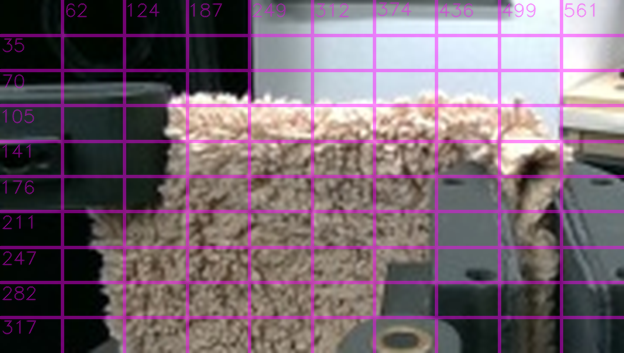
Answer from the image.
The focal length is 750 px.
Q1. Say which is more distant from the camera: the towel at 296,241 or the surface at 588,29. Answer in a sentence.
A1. Of the pair the towel at 296,241 and the surface at 588,29, the one farther out is the surface at 588,29.

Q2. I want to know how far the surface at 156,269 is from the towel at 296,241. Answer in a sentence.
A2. The Euclidean distance from the surface at 156,269 to the towel at 296,241 measures 1.4 in.

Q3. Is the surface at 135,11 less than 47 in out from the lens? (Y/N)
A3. N

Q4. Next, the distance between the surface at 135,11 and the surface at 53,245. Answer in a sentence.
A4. From the surface at 135,11 to the surface at 53,245 it is 21.6 in.

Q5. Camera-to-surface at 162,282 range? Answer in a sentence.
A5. The estimated depth of the surface at 162,282 from the camera is 6.9 in.

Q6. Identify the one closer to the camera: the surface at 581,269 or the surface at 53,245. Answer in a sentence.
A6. Measured from the camera, the closer of the surface at 581,269 and the surface at 53,245 is the surface at 581,269.

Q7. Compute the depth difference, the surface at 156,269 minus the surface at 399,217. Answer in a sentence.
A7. Seen from the camera, the surface at 156,269 lies further off than the surface at 399,217 by about 1.5 in.

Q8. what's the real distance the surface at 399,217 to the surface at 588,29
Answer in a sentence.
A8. The distance separating the surface at 399,217 and the surface at 588,29 is roughly 57.5 in.

